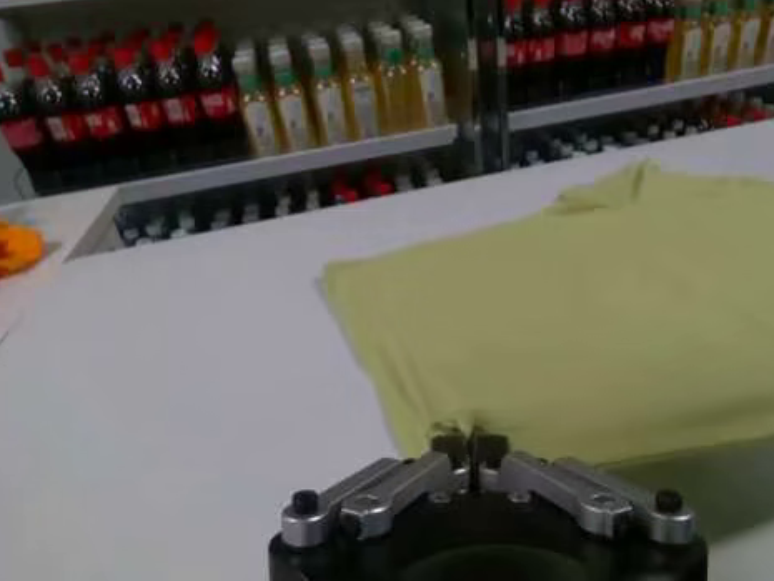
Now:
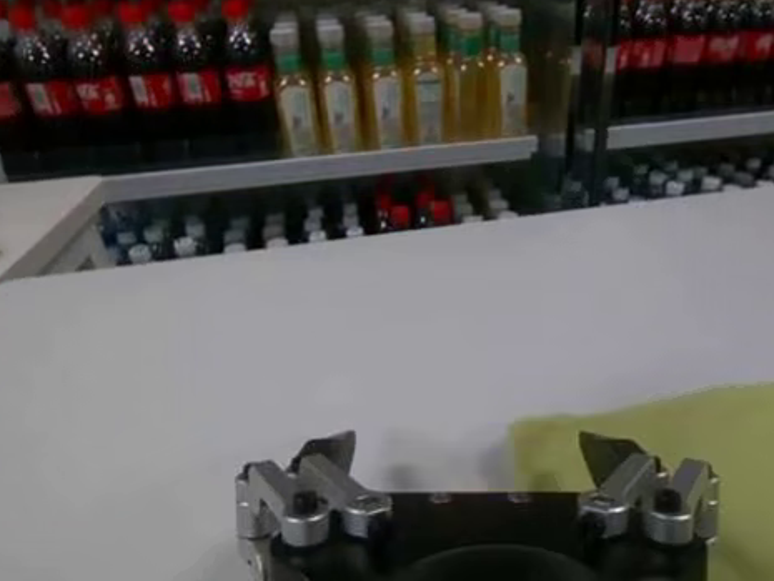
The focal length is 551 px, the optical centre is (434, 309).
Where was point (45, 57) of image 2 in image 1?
[58, 95]
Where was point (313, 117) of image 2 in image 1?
[273, 125]
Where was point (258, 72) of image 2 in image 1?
[226, 93]
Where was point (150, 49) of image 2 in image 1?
[139, 82]
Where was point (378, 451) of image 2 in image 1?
[293, 320]
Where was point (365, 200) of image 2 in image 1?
[324, 187]
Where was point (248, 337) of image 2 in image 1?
[226, 276]
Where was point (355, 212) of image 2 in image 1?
[316, 197]
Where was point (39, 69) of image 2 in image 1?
[54, 105]
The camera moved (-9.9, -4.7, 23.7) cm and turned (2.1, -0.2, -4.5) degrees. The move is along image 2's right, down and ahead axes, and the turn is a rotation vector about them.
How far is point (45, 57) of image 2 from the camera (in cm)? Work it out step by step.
Same point in image 1: (58, 95)
Lens distortion: small
With the camera's turn undone = (58, 95) rotated by (-2.1, 0.2, 4.5) degrees = (83, 90)
Disparity in x = 83 - 45 = 38 px
Pixels from centre = 83 - 434 = -351 px
Depth = (focal length * move right - pixels from centre * move ahead) / disparity = (551 * (-9.9) - (-351) * 23.7) / 38 = (-5454.9 - (-8318.7)) / 38 = 2863.8 / 38 = 75.4 cm
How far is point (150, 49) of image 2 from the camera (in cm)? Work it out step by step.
Same point in image 1: (139, 82)
Lens distortion: small
With the camera's turn undone = (139, 82) rotated by (-2.1, 0.2, 4.5) degrees = (163, 84)
Disparity in y = 84 - 49 = 35 px
Pixels from centre = 84 - 309 = -225 px
Depth = (focal length * move down - pixels from centre * move ahead) / disparity = (551 * (-4.7) - (-225) * 23.7) / 35 = (-2589.7 - (-5332.5)) / 35 = 2742.8 / 35 = 78.4 cm
